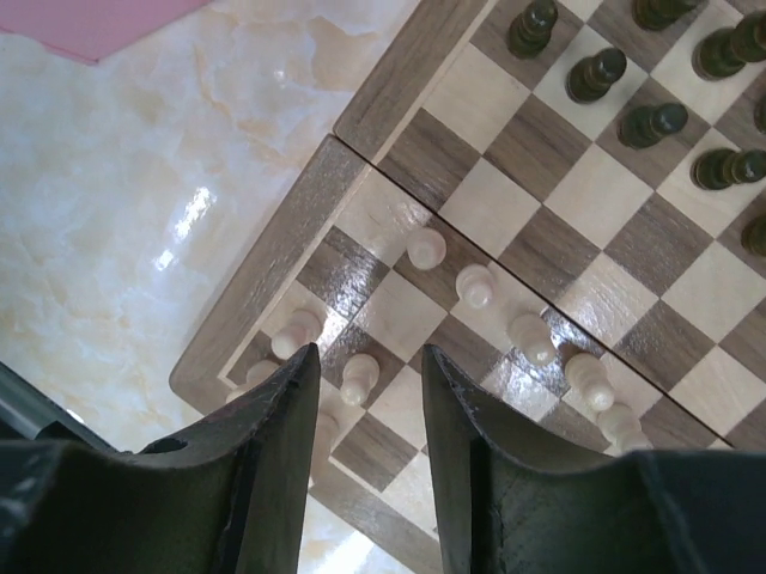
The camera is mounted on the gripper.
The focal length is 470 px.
> Does the right half of the photo contain less or more of the dark pawn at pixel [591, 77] than the left half?
more
> If the hand sits mid-frame, which side of it, left or right, has less room to spare because of the dark pawn?
right
